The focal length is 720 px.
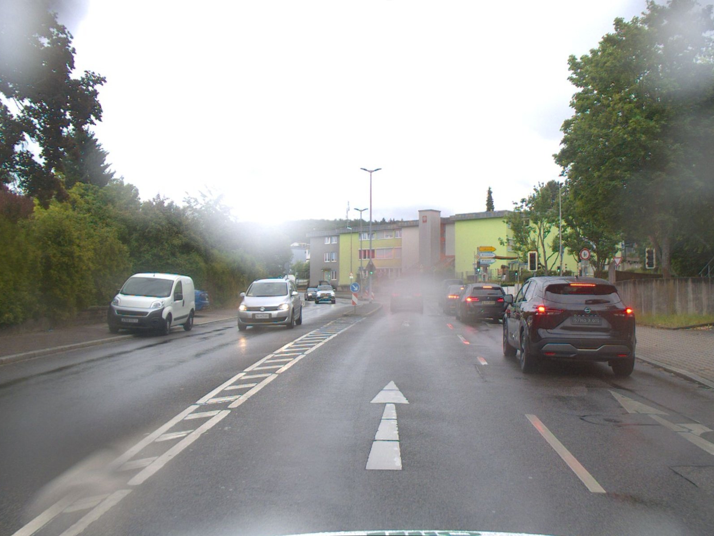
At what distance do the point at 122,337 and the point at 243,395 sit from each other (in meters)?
11.7

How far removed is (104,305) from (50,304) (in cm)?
450

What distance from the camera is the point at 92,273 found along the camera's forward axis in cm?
2365

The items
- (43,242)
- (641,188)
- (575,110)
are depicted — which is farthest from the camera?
(575,110)

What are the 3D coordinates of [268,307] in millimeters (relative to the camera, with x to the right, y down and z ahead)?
(-2801, 1201, 23070)

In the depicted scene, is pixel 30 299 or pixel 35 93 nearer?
pixel 35 93

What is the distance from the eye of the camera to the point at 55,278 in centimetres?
2086

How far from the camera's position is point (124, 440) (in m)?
6.80

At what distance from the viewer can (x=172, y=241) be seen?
3554 centimetres

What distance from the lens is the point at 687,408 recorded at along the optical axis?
8.70m

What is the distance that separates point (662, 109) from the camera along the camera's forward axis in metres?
29.7

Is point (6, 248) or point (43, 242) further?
point (43, 242)

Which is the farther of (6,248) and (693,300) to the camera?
(693,300)

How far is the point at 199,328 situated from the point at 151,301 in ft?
12.9

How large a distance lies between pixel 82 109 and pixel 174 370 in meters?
9.30

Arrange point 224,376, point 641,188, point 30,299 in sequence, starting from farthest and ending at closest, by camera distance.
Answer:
point 641,188 → point 30,299 → point 224,376

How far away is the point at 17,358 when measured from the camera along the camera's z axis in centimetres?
1438

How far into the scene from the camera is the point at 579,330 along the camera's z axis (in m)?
11.2

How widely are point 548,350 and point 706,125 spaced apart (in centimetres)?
2236

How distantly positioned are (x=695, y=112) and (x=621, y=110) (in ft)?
10.2

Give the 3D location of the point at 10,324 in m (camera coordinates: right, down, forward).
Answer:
(-8.71, 1.34, 18.55)

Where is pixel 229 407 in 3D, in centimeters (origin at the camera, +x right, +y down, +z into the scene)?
(-145, 151, 829)

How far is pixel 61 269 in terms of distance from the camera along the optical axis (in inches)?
836
